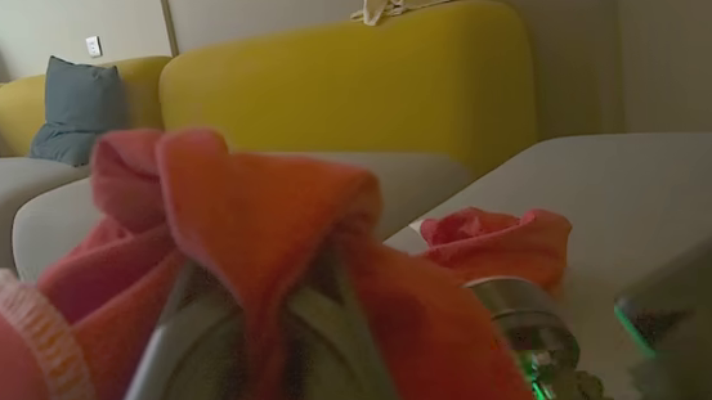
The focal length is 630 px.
(1) camera to the spot at (x=572, y=27) distance pls
No need to be exact.
Solution: about 5 feet
(2) Are the camera and the spot at (x=171, y=94) less than 12 feet apart?
Solution: yes
(3) Estimate the distance between the camera and the spot at (x=161, y=93). No need to be exact.
Solution: about 6 feet
(4) I want to know how far the spot at (x=52, y=115) is from the camera. No need to be exact.
Solution: about 7 feet
(5) From where this photo was taken, how far away is the spot at (x=415, y=81)? No need to be exact.
Solution: about 5 feet
(6) Compare the depth of the spot at (x=85, y=55) and the spot at (x=702, y=63). Which is farther?
Solution: the spot at (x=85, y=55)
(7) What is the Euclidean distance between the spot at (x=171, y=94) and the spot at (x=415, y=81)? No need to be exact.
Solution: about 3 feet
